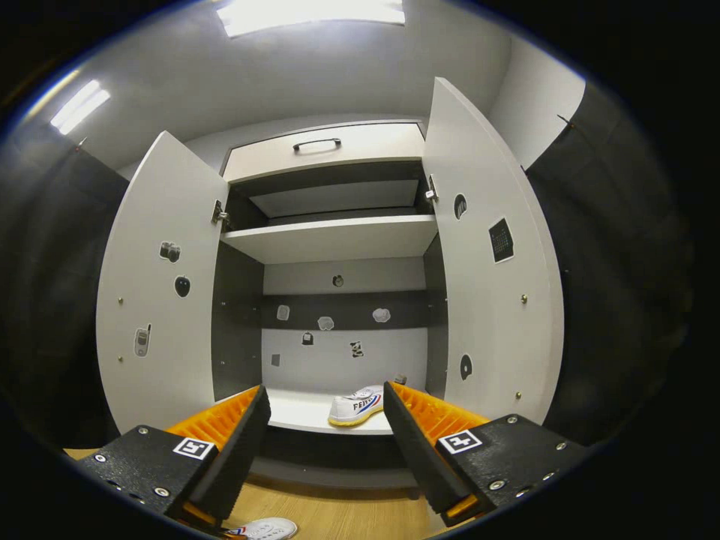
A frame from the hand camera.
the shelf @ column 300, row 411 to point column 478, row 127 dist (inches): 29
the shelf @ column 300, row 411 depth (inches): 20
point column 478, row 127 depth value (inches): 8
far object point column 324, row 341 vs point column 189, row 403: point column 324, row 341
point column 152, row 332 depth from viewpoint (inches): 11
real distance point column 241, row 322 to point column 152, row 332 (inches): 14
point column 433, row 253 camera depth (inches): 24
